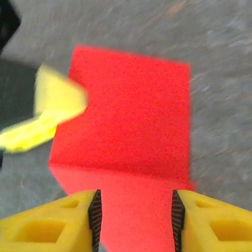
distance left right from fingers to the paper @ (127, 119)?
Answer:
left by 7 mm
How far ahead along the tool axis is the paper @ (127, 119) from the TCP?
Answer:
98 mm
